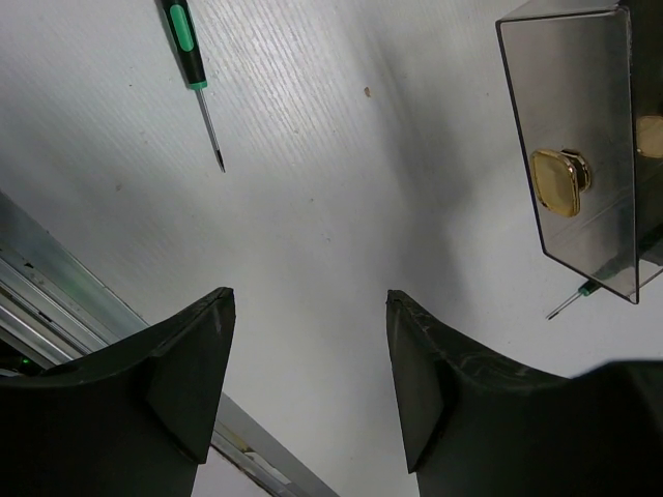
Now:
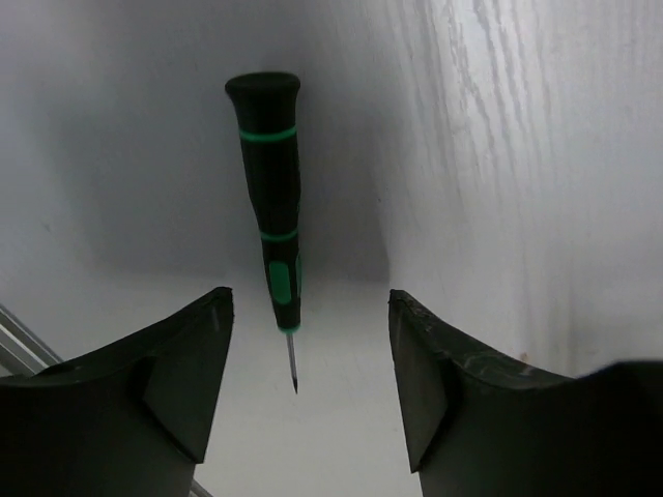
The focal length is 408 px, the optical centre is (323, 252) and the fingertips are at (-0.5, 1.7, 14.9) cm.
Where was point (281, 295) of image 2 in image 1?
[184, 42]
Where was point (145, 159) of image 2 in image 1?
out of view
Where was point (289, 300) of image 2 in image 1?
[192, 48]
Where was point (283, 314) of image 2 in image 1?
[190, 63]
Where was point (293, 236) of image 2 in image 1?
out of view
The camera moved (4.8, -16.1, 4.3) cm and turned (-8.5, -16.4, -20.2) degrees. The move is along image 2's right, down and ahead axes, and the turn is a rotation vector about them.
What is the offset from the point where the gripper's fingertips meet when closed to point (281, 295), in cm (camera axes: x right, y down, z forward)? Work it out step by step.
In image 1: (184, 42)
Lens distortion: small
Without the rotation = (184, 42) rotated by (8.5, 16.4, 20.2) degrees = (392, -51)
Parallax in y = -51 - 295 = -346 px
Pixels from centre = -51 - 252 = -303 px
Depth = (focal length · move down - pixels from centre · move ahead) / parallax = (408 · (-16.1) - (-303) · 4.3) / (-346) = (-6568.8 - (-1302.9)) / (-346) = -5265.9 / (-346) = 15.2 cm
Right of the camera = (x - centre x) · depth / focal length = (281 - 323) · 15.2 / 408 = -1.6 cm
Down from the camera = (y - centre y) · depth / focal length = (295 - 252) · 15.2 / 408 = 1.6 cm
Offset = (right, down, depth) - fingertips = (-1.6, 1.6, 15.2) - (-0.5, 1.7, 14.9) = (-1.1, -0.1, 0.3) cm
Between the fingers? yes
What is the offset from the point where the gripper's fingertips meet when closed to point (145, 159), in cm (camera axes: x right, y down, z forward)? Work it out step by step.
In image 1: out of view, so can't triangulate
Depth by eye ≈ 13.2 cm
Right of the camera = (x - centre x) · depth / focal length = (145 - 323) · 13.2 / 408 = -5.8 cm
Down from the camera = (y - centre y) · depth / focal length = (159 - 252) · 13.2 / 408 = -3.0 cm
Offset = (right, down, depth) - fingertips = (-5.8, -3.0, 13.2) - (-0.5, 1.7, 14.9) = (-5.3, -4.7, -1.7) cm
Between the fingers? no
